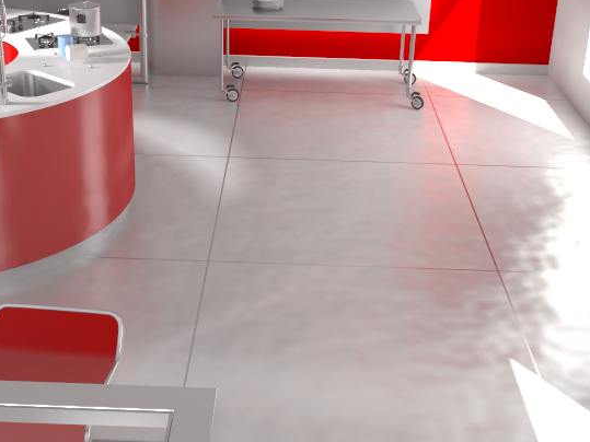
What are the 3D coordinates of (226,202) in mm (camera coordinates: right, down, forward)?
(-407, -107, 5715)

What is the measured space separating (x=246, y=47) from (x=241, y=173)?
2.49 meters

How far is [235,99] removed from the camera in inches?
293

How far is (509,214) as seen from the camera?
5692 millimetres

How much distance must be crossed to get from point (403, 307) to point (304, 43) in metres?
4.15

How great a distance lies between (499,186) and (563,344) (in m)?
1.84

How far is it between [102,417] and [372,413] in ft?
6.27

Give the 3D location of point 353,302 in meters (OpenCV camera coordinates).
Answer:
(0.28, 0.39, 4.69)

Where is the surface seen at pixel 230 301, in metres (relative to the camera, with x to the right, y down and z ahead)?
(-0.31, 0.39, 4.66)

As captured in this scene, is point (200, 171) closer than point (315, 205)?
No

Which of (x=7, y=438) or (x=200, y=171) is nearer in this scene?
(x=7, y=438)

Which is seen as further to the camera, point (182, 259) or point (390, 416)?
point (182, 259)

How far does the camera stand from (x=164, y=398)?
223 centimetres

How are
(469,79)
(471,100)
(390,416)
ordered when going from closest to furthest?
(390,416), (471,100), (469,79)

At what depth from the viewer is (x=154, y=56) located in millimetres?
7982

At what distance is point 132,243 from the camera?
5.19m

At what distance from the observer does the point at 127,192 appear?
538cm

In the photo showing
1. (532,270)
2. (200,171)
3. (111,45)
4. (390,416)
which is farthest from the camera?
(200,171)

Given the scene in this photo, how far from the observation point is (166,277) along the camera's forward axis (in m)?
4.86

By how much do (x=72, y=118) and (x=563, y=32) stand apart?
4743 millimetres

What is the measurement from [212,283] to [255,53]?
395cm

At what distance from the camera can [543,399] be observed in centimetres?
402

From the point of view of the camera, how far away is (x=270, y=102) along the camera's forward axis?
24.5ft
